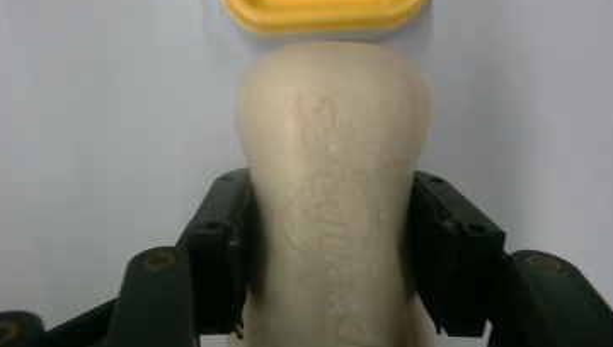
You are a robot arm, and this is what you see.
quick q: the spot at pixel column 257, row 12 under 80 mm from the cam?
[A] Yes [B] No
[B] No
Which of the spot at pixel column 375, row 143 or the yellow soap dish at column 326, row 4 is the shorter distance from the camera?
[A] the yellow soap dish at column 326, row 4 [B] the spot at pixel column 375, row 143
[B] the spot at pixel column 375, row 143
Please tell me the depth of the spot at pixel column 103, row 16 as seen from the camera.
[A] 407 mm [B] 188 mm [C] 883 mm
[B] 188 mm
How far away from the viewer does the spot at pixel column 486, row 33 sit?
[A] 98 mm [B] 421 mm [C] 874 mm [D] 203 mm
[D] 203 mm
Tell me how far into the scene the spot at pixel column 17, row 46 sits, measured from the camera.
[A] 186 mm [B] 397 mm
[A] 186 mm
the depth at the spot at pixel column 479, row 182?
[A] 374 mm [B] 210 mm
[B] 210 mm
